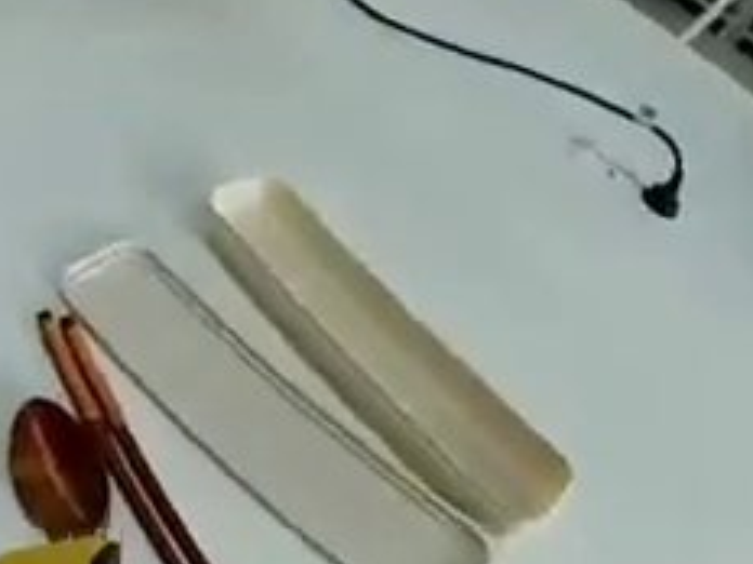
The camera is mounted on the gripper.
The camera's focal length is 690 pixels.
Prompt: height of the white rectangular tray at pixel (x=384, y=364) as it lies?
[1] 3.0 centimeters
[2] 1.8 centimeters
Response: [2]

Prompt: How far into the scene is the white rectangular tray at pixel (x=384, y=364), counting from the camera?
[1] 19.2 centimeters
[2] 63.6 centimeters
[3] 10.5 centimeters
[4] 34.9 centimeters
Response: [4]

